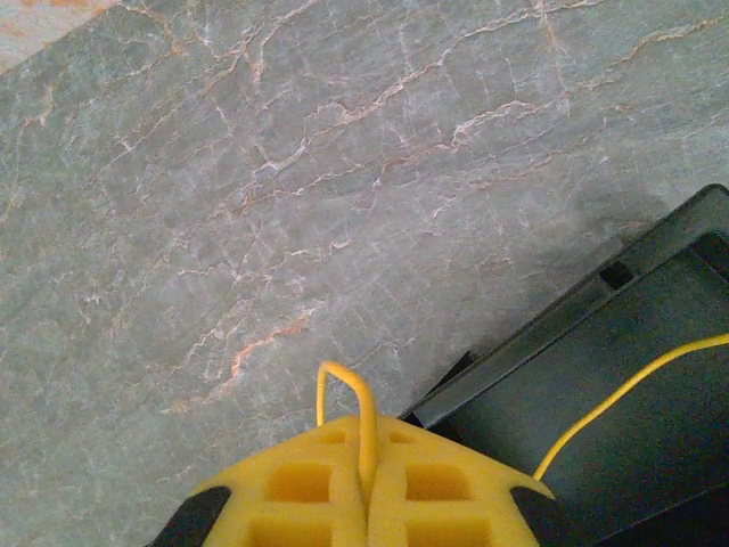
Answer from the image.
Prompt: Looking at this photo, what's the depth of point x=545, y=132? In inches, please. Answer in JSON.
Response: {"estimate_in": 8.2}

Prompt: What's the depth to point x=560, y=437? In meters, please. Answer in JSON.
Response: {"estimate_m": 0.218}

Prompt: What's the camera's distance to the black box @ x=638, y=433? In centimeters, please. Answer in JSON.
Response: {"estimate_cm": 20.2}

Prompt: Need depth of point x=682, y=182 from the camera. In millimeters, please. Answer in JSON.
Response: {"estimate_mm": 186}

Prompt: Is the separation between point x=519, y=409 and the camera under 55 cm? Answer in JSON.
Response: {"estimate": true}

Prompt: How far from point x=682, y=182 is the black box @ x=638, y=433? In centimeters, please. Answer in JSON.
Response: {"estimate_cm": 11.3}

